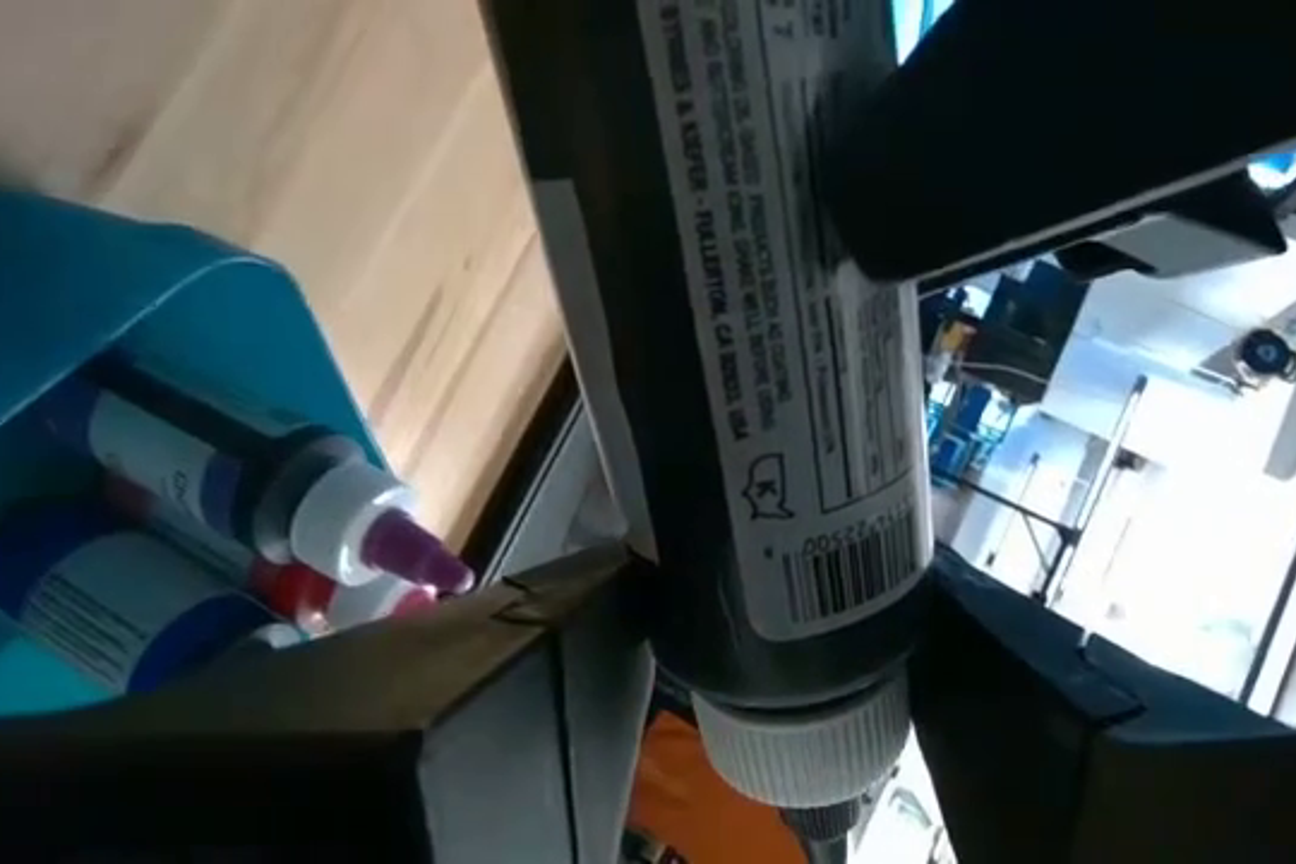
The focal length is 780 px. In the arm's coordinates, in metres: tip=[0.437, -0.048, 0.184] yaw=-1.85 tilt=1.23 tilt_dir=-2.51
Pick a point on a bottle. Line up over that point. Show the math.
Bottle: at (265, 476)
Where the gripper would land: (117, 291)
Error right in the picture ≈ -0.006 m (measured in the arm's xy plane; from this camera angle, the point appears right of the landing spot)
Error up in the picture ≈ -0.044 m
Picture right, in the arm's axes = (cos(yaw), sin(yaw)) = (cos(-1.85), sin(-1.85)) = (-0.276, -0.961)
Picture up, in the arm's axes = (-sin(yaw), cos(yaw)) = (0.961, -0.276)
Move = error right · picture right + error up · picture up = -0.006 · (-0.276, -0.961) + (-0.044) · (0.961, -0.276) = (-0.041, 0.018) m
New position = tip + move = (0.437, -0.048) + (-0.041, 0.018) = (0.396, -0.030) m
Length of the move = √((-0.041)² + 0.018²) = 0.045 m
Lined up already (within 0.02 m)? 0.045 ≥ 0.02, so no
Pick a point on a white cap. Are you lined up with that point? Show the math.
White cap: at (802, 759)
Where the gripper would land: (117, 291)
Error right in the picture ≈ -0.024 m (measured in the arm's xy plane; from this camera angle, the point appears right of the landing spot)
Error up in the picture ≈ 0.007 m (measured in the arm's xy plane; from this camera angle, the point appears below the landing spot)
Picture right, in the arm's axes = (cos(yaw), sin(yaw)) = (cos(-1.85), sin(-1.85)) = (-0.276, -0.961)
Picture up, in the arm's axes = (-sin(yaw), cos(yaw)) = (0.961, -0.276)
Move = error right · picture right + error up · picture up = -0.024 · (-0.276, -0.961) + 0.007 · (0.961, -0.276) = (0.013, 0.021) m
New position = tip + move = (0.437, -0.048) + (0.013, 0.021) = (0.450, -0.027) m
Length of the move = √(0.013² + 0.021²) = 0.025 m
Lined up (within 0.02 m)? 0.025 ≥ 0.02, so no
